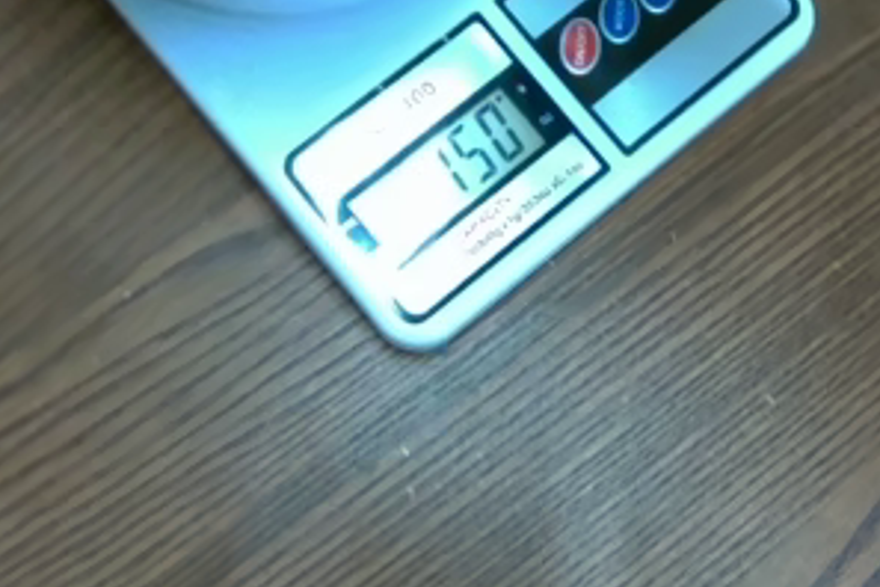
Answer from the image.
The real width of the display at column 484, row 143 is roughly 21 mm.
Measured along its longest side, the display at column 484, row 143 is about 52 mm.
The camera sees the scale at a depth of 257 mm.
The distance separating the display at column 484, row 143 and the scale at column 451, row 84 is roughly 18 mm.
